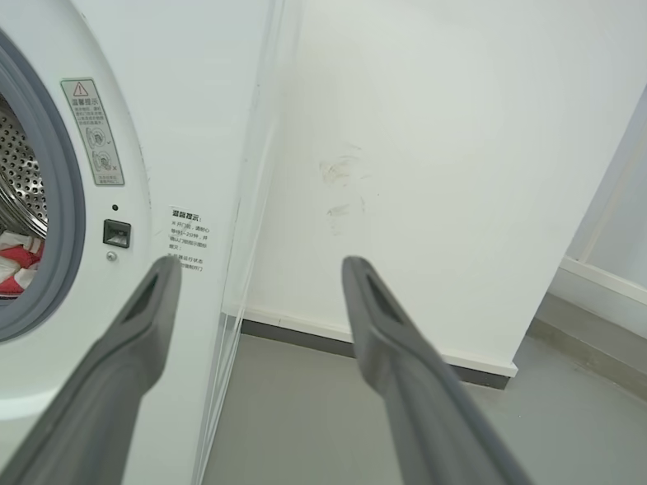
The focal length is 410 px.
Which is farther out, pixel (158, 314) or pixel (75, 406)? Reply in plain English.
That would be pixel (158, 314).
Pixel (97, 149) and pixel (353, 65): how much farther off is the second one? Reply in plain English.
That's about 55.2 cm.
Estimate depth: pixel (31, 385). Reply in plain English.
Maybe 37.7 cm.
